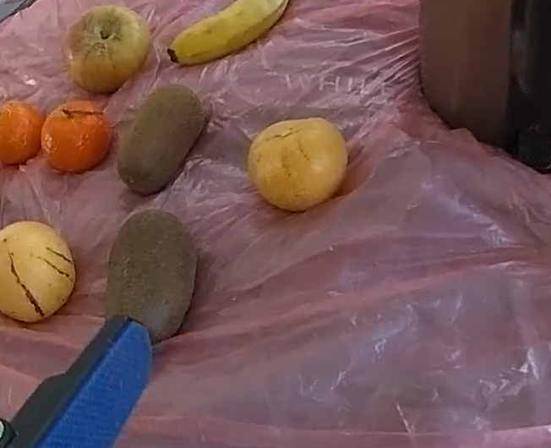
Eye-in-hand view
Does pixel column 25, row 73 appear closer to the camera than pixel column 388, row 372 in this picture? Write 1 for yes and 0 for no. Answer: 0
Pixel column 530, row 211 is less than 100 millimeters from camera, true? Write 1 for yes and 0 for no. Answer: 0
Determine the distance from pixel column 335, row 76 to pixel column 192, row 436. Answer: 235 millimeters.
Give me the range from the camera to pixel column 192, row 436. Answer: 181 millimeters.
